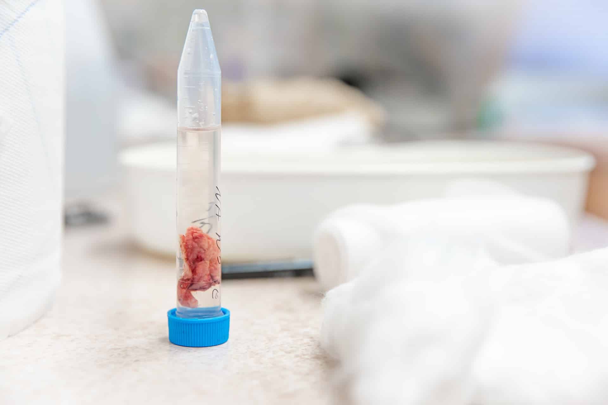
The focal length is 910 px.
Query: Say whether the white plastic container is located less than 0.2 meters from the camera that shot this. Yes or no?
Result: no
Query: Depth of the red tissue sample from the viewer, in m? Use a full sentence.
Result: Looking through the camera, the red tissue sample is about 0.324 meters away.
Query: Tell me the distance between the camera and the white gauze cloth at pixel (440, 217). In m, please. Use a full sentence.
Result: In this image, the depth of the white gauze cloth at pixel (440, 217) is roughly 0.389 meters.
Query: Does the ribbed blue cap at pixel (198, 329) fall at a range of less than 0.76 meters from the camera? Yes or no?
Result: yes
